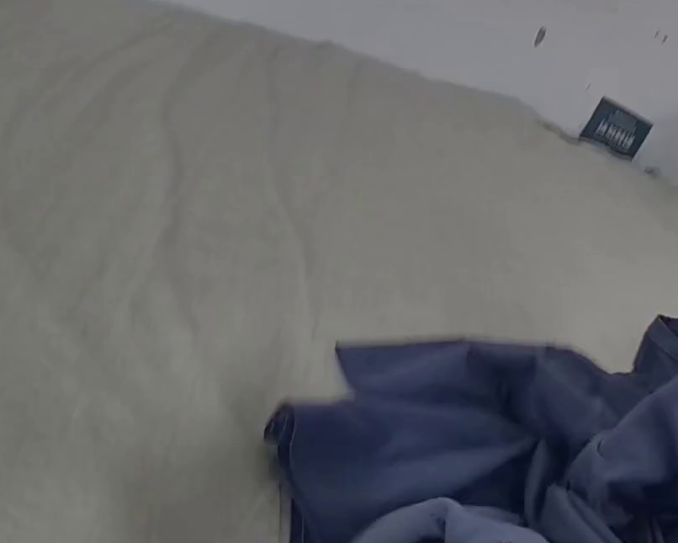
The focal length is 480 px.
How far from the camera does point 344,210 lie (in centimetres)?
47.9

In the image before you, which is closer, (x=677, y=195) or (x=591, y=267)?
(x=591, y=267)

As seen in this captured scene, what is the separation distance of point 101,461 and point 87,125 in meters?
0.375

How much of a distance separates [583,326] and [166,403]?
0.402 m

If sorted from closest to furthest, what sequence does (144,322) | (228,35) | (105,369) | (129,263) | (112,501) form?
(112,501) → (105,369) → (144,322) → (129,263) → (228,35)

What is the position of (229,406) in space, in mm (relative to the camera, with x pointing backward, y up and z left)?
(-294, -83, 72)

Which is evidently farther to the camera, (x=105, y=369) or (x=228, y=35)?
(x=228, y=35)

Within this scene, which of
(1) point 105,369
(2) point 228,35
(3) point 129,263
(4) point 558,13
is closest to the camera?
(1) point 105,369

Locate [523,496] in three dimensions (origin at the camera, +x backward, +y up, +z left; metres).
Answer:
(-0.271, -0.148, -0.117)

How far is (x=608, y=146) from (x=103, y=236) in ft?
3.886

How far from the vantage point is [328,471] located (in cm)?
26.7

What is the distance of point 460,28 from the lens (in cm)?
97.8

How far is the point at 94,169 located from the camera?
1.393ft

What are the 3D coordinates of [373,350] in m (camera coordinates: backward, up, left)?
(-0.350, -0.058, -0.025)

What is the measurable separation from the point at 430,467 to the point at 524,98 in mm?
1030

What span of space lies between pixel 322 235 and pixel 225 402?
0.194 meters

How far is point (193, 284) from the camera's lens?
1.178 feet

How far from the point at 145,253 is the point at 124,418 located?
0.467ft

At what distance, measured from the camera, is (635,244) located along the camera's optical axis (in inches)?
25.10

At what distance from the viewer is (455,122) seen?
78.1 centimetres

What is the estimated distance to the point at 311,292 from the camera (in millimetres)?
385

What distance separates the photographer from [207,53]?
71.6cm

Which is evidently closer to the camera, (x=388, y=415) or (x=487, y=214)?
(x=388, y=415)
